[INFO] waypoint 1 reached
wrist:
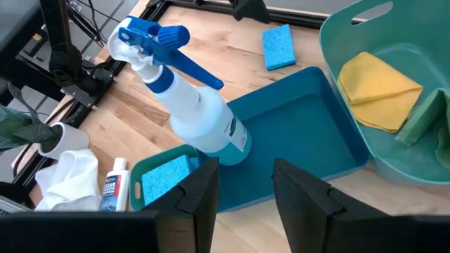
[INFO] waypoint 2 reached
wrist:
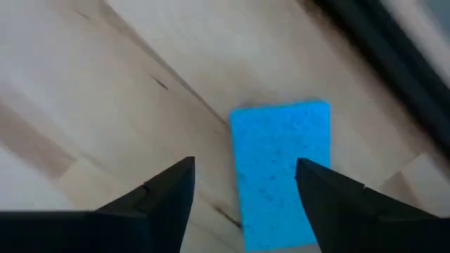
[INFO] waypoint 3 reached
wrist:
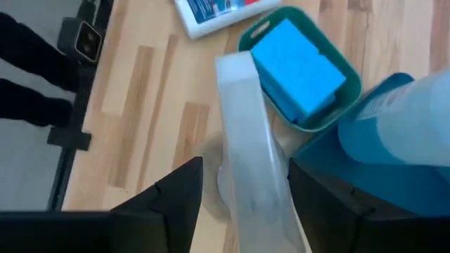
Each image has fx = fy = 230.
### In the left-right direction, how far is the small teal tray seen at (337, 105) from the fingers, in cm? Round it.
right 14

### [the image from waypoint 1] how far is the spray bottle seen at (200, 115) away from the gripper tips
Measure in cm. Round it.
21

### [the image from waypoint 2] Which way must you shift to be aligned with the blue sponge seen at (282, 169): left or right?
right

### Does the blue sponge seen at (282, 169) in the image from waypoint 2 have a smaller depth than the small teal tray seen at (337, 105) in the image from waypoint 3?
yep

